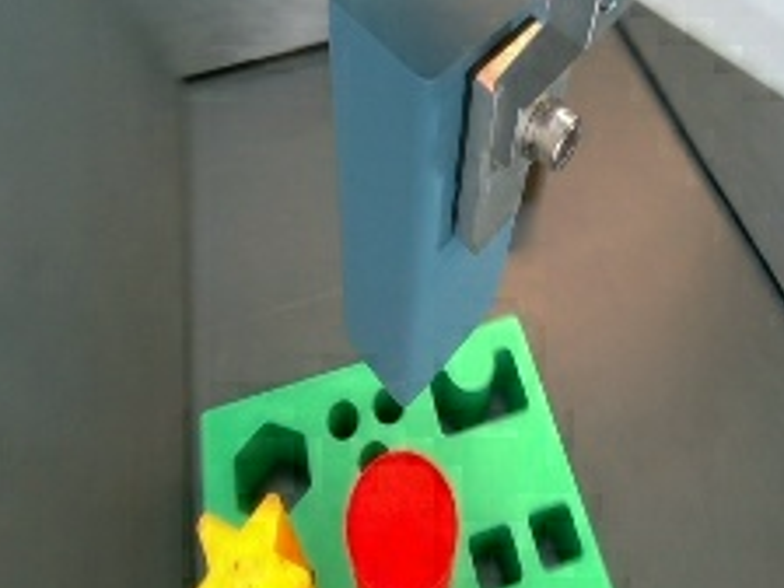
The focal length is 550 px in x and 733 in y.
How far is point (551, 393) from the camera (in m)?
0.43
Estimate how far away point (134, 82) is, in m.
0.53
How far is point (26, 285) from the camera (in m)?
0.36
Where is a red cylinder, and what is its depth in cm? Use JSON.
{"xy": [400, 512], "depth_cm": 24.1}
